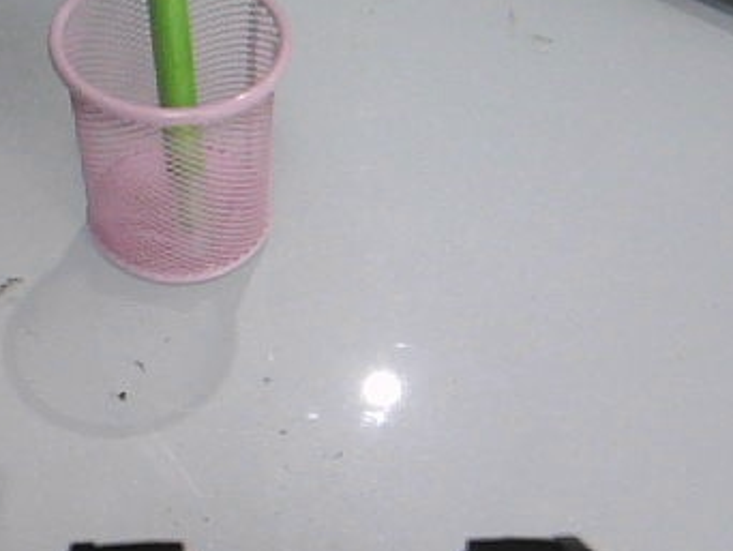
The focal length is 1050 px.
- Say whether the spot at pixel <397, 106> sits closer to the lens than the spot at pixel <189, 326> does.
- No
- Looking at this photo, what's the depth of the spot at pixel <253, 468>? Round it.
- Looking through the camera, the spot at pixel <253, 468> is about 0.40 m away.
- What's the distance to the spot at pixel <232, 494> from the camera position? Round it.
- The distance between the lens and the spot at pixel <232, 494> is 0.39 m.
- need distance the spot at pixel <253, 468> to the spot at pixel <324, 9>
Round it.
- The Euclidean distance from the spot at pixel <253, 468> to the spot at pixel <324, 9> measures 0.28 m.
- What's the range from the camera to the spot at pixel <324, 9>? Round it.
- The distance from the camera to the spot at pixel <324, 9> is 0.57 m.
- Depth estimate for the spot at pixel <155, 129>, please. Round it.
- From the look of it, the spot at pixel <155, 129> is 0.37 m from the camera.
